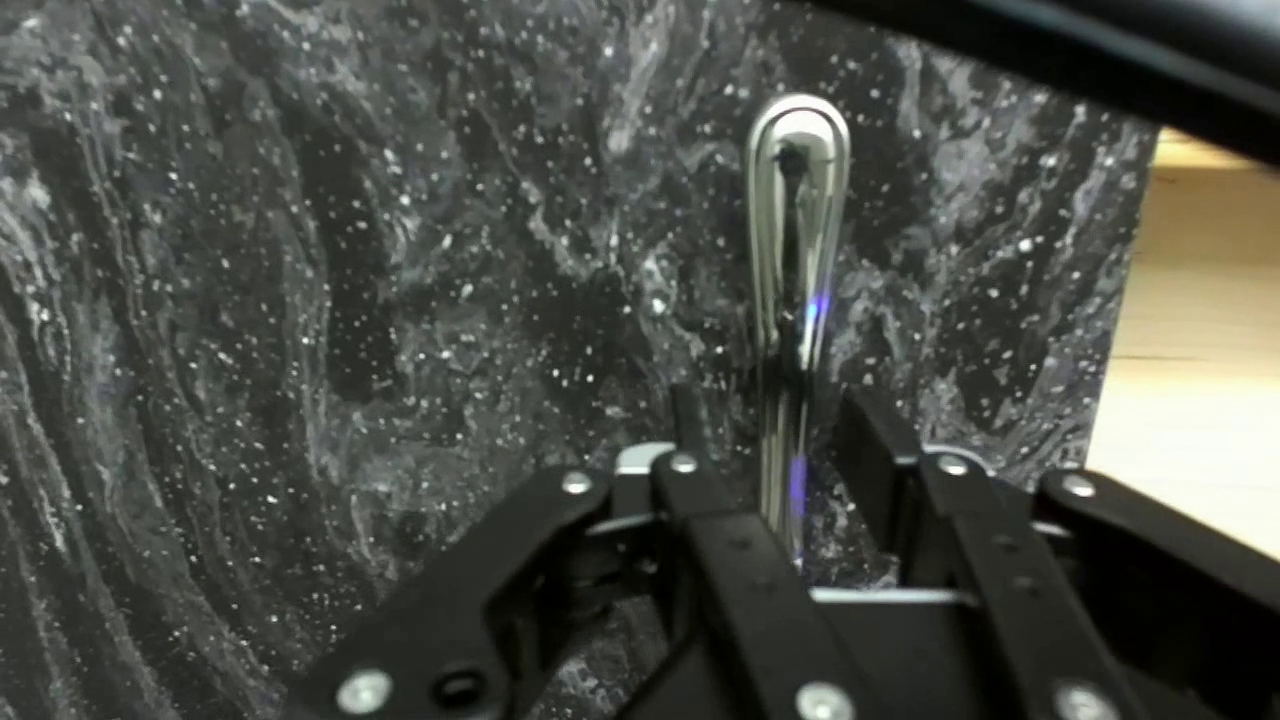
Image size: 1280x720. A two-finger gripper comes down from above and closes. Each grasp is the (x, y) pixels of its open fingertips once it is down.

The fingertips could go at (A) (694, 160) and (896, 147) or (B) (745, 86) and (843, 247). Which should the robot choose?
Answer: A

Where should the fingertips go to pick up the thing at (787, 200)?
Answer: [[701, 163], [890, 175]]

